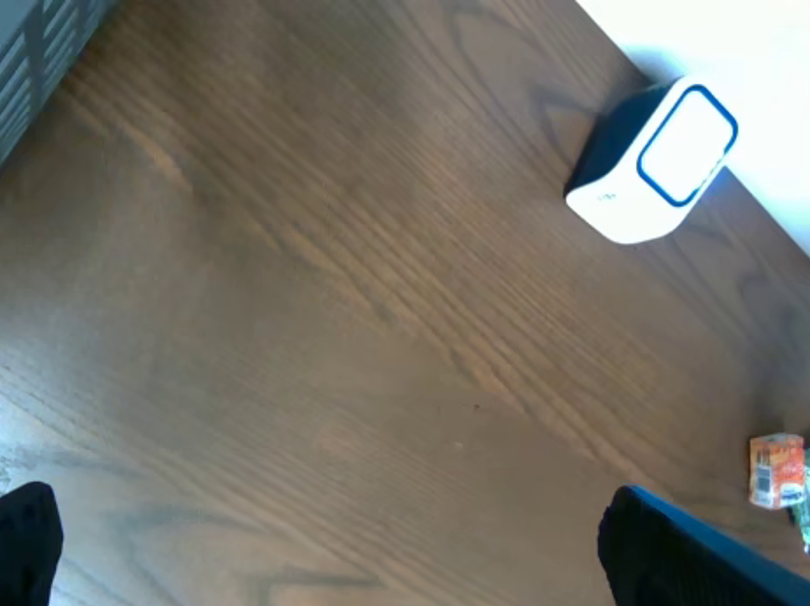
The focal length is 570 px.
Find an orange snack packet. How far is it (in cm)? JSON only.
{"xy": [775, 487], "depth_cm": 61.3}
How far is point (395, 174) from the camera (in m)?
0.453
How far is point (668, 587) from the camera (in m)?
0.079
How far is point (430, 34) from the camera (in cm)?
46.1
